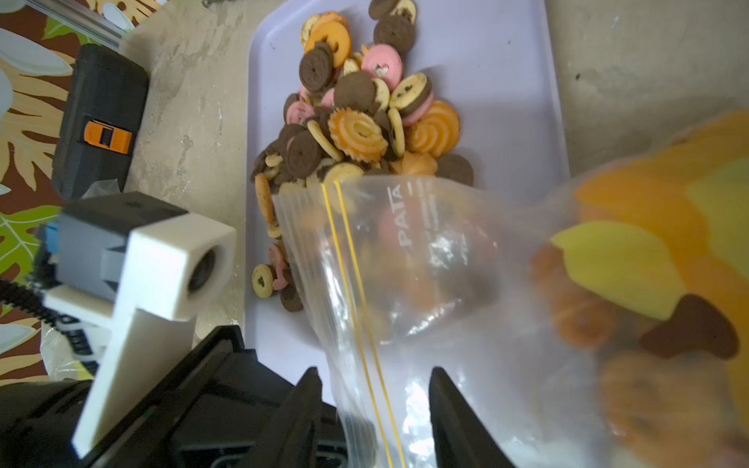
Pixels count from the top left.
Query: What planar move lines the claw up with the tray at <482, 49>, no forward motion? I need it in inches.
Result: 2.8 to the right, 4.4 up
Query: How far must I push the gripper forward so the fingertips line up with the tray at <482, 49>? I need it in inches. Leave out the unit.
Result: 5.8
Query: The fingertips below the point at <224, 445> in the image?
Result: no
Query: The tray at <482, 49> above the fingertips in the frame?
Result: yes
